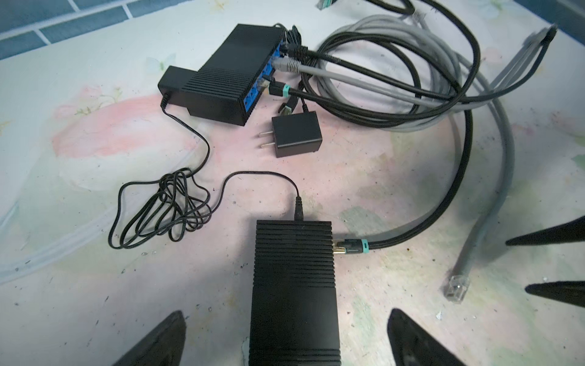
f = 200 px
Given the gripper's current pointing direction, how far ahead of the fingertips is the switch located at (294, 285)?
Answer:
55 mm
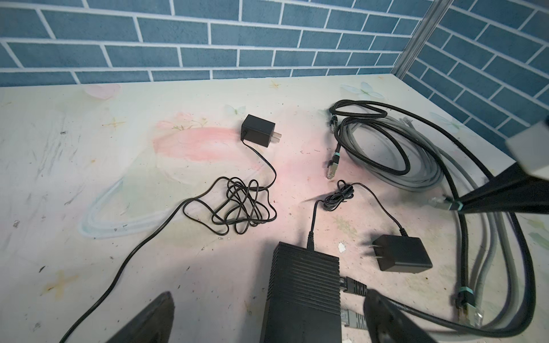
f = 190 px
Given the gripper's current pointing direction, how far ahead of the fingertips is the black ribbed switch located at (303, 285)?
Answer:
63 mm
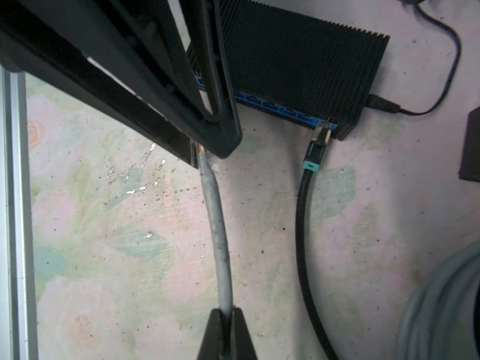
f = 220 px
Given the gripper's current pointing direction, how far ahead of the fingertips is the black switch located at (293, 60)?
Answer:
125 mm
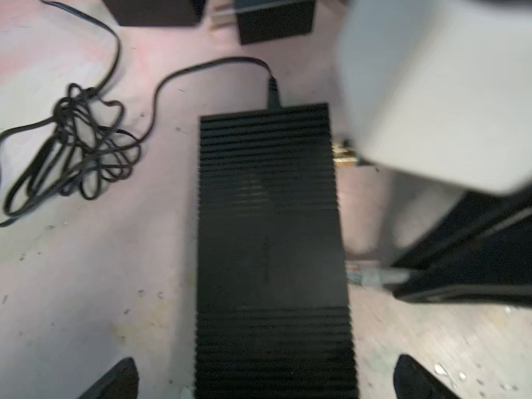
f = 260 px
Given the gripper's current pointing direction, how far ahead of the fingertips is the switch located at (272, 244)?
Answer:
37 mm
